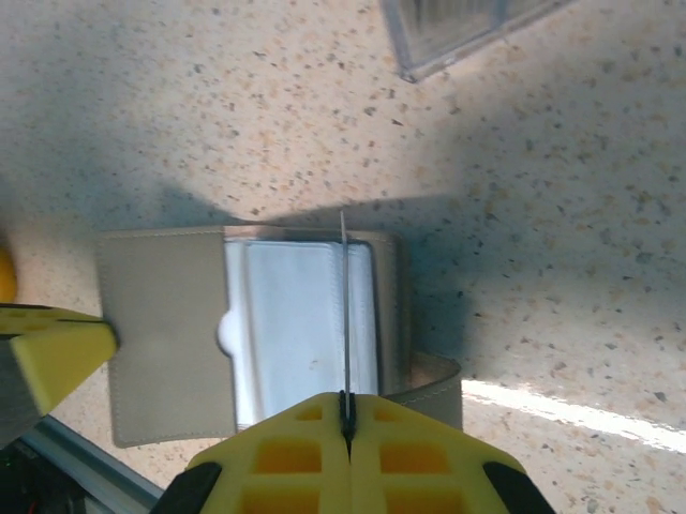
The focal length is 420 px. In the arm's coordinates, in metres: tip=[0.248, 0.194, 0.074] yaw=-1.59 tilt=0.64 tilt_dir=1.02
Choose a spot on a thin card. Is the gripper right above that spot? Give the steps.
Thin card: at (338, 311)
Spot straight below the gripper: (451, 334)
Offset right in the image: about -0.034 m
Offset up in the image: about 0.008 m
Image right, in the arm's axes = (cos(yaw), sin(yaw)) = (cos(-1.59), sin(-1.59)) = (-0.019, -1.000)
Image up, in the arm's axes = (-sin(yaw), cos(yaw)) = (1.000, -0.019)
Move = offset right * image right + offset up * image up = -0.034 * (-0.019, -1.000) + 0.008 * (1.000, -0.019) = (0.009, 0.034) m
Goal = tip + move = (0.248, 0.194) + (0.009, 0.034) = (0.257, 0.228) m
Length of the move = sqrt(0.009^2 + 0.034^2) = 0.035 m
Lined up (within 0.02 m)? 0.035 >= 0.02, so no
